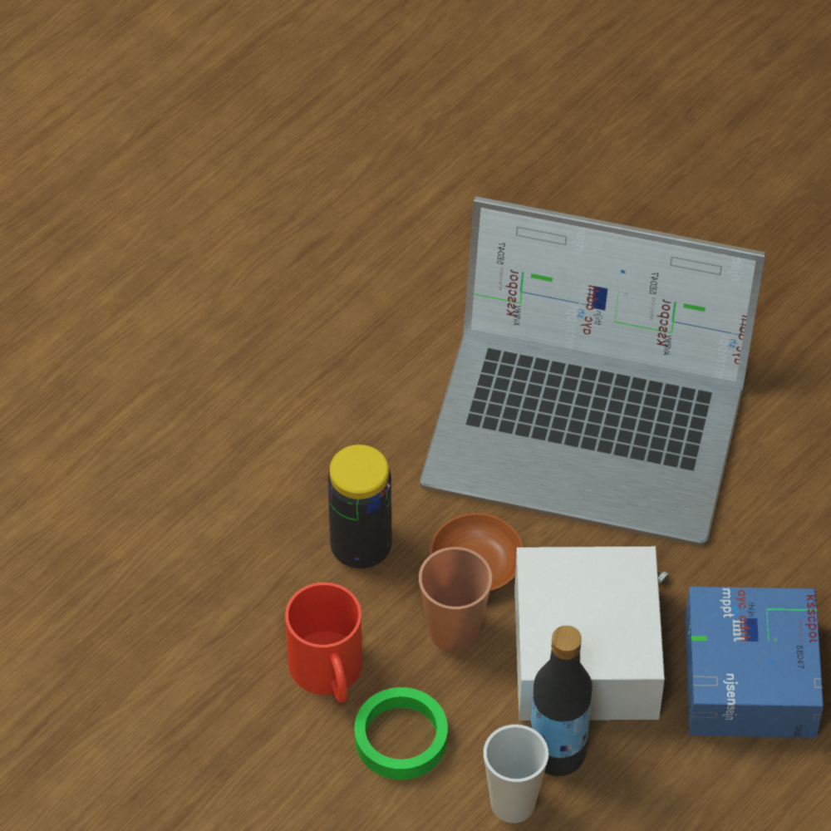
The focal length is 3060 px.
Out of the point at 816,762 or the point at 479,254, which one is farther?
the point at 479,254

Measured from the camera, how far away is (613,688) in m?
3.204

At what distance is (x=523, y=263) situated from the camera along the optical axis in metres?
3.446

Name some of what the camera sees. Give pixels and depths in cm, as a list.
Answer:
- cup [454, 597]: 331.5 cm
- bottle [563, 703]: 310.1 cm

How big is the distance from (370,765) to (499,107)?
93.3 centimetres

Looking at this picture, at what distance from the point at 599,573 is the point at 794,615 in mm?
211

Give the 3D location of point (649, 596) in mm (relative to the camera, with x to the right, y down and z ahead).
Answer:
(248, 192, 3247)

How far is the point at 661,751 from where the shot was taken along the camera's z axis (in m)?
3.237

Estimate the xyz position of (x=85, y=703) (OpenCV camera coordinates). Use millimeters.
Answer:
(-353, 308, 3270)

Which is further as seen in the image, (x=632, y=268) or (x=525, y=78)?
(x=525, y=78)

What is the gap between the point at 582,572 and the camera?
10.709 ft

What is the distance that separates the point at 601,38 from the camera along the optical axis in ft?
12.540

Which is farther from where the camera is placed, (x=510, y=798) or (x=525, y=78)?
(x=525, y=78)

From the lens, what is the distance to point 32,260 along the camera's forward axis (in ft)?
11.869

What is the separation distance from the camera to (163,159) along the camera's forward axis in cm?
370.8

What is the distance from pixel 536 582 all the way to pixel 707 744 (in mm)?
249

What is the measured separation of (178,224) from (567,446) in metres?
0.562

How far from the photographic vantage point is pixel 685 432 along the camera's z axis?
3.460 meters
